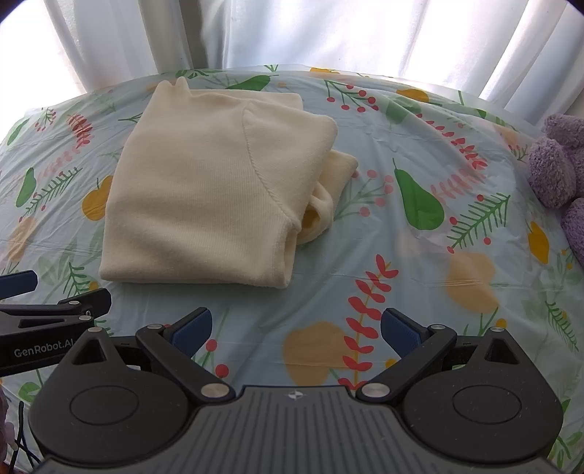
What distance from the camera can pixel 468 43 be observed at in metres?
0.32

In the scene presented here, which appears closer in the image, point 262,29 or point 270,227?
point 270,227

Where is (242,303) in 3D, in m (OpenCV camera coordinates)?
(-0.048, 0.050, 0.236)

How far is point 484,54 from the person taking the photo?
12.73 inches

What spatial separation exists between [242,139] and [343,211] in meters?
0.13

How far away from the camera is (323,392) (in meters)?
0.06

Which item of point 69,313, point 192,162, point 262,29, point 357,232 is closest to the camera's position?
point 69,313

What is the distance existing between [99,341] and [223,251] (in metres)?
0.15

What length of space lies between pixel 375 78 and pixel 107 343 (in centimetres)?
53.6

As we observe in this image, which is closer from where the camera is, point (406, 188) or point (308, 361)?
point (308, 361)

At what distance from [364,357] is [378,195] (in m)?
0.17

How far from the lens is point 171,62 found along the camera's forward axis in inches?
15.51

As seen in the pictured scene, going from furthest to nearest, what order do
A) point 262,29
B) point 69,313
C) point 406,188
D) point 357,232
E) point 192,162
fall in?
point 262,29 → point 406,188 → point 357,232 → point 192,162 → point 69,313

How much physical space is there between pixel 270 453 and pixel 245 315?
0.648ft

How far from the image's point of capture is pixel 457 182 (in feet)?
1.02

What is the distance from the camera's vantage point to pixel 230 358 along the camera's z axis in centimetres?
21.2

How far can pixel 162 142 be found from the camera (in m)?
0.25

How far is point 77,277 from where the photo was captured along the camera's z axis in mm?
236

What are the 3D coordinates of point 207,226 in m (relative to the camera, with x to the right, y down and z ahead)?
(-0.075, -0.018, 0.224)

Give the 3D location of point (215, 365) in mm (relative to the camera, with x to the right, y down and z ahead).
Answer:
(-67, 100, 208)

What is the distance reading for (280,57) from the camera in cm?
42.4

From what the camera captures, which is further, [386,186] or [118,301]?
[386,186]

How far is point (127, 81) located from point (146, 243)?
414mm
